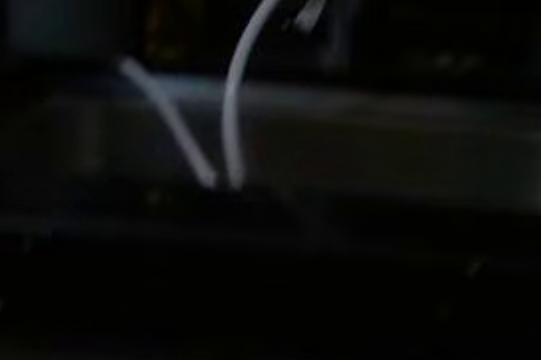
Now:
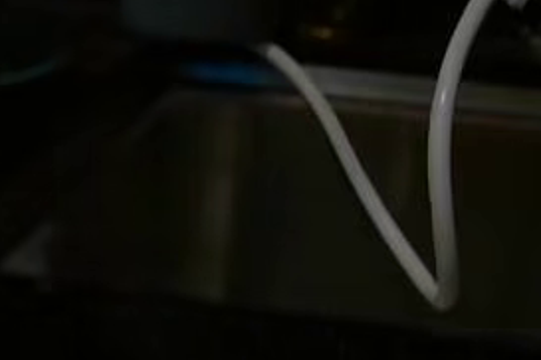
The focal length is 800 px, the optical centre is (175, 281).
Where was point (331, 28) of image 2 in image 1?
[175, 51]
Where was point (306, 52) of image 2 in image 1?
[155, 65]
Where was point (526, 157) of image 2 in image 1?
[318, 139]
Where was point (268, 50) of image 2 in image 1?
[123, 61]
